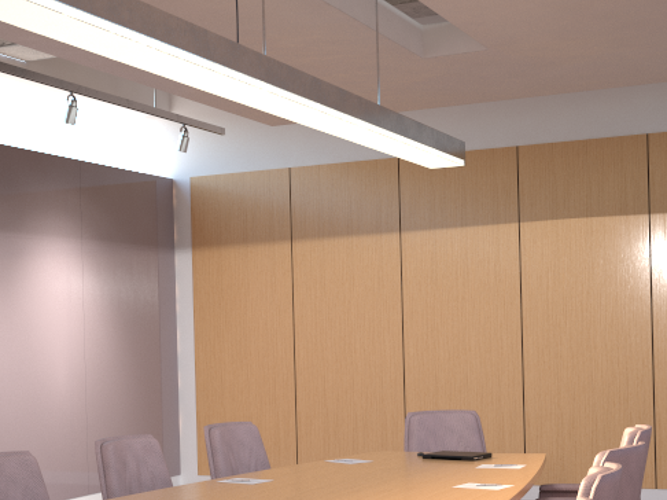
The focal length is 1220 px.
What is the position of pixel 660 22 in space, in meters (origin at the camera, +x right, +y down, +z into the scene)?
(1.77, -1.22, 6.78)

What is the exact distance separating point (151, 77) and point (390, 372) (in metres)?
4.28

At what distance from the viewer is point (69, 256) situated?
10.4 m

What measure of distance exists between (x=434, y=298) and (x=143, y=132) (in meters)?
3.48

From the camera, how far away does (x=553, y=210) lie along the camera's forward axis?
1046cm

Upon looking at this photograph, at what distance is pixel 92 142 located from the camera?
11355mm

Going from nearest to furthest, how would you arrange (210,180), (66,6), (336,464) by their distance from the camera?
(66,6) → (336,464) → (210,180)

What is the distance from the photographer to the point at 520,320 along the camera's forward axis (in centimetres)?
1052

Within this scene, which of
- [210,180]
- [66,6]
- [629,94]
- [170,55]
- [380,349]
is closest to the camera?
[66,6]

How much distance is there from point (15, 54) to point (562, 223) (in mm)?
4700

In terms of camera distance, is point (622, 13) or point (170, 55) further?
point (622, 13)

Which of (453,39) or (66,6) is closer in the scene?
(66,6)

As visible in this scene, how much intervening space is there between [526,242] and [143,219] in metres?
3.57

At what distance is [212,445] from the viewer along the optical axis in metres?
6.88

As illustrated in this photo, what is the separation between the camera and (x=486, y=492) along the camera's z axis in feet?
17.2

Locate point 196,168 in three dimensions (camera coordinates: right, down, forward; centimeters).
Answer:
(-133, -79, 1190)

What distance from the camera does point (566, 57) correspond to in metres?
7.53

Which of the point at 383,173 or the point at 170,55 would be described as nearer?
the point at 170,55

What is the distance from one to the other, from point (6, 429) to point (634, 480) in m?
5.78

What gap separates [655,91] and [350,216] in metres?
2.85

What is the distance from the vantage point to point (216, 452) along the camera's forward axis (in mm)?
6863

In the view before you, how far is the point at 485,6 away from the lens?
6314 millimetres

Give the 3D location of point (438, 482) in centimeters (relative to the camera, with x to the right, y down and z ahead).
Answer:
(49, 109, 564)
